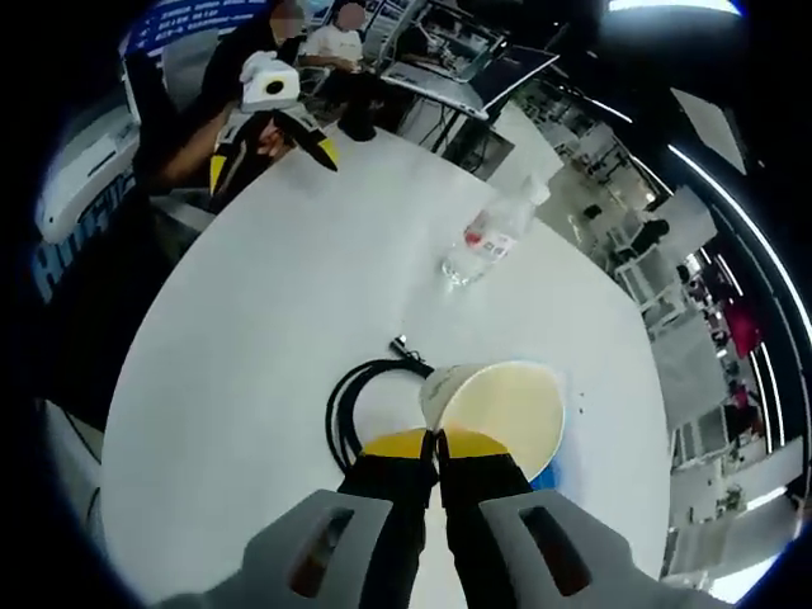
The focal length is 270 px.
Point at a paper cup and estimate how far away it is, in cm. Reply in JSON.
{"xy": [505, 400], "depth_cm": 12.5}
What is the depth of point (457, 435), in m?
0.102
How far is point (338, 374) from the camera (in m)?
0.239
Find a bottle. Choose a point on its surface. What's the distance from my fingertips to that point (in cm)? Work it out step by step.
Where the fingertips would meet: at (455, 418), depth ≈ 12.8 cm
Bottle: at (500, 225), depth ≈ 28.0 cm
Forward = object depth − fingertip depth = 28.0 − 12.8 = 15.2 cm
Right of the fingertips ≈ 6.2 cm
Down from the fingertips ≈ -14.7 cm
Straight-line distance = √(forward² + right² + down²) = √(15.2² + 6.2² + (-14.7)²) = 22.0 cm
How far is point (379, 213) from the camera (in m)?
0.373
